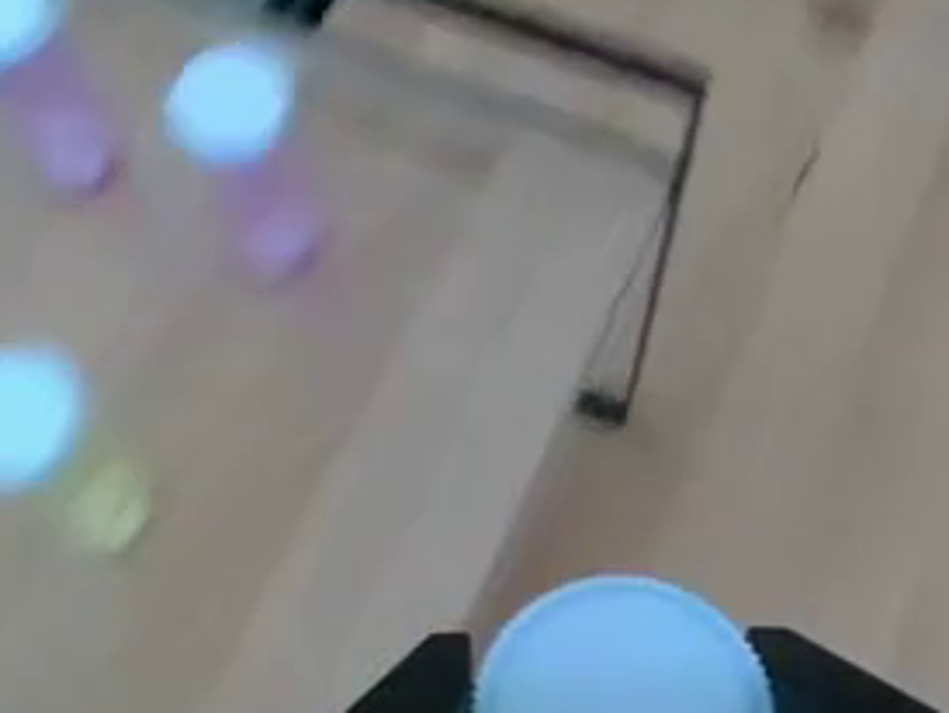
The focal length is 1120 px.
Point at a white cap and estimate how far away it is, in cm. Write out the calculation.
Location: (226, 109)
Edge pixels: (164, 103), (292, 103)
Size in the image = 292 − 164 = 128 px
Real size ≈ 2.9 cm
Depth = focal length × real size / size in the image = 1120 × 2.9 / 128 = 25.4 cm
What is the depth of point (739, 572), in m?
0.428
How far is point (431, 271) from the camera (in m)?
0.308
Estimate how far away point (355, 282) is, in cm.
30.7
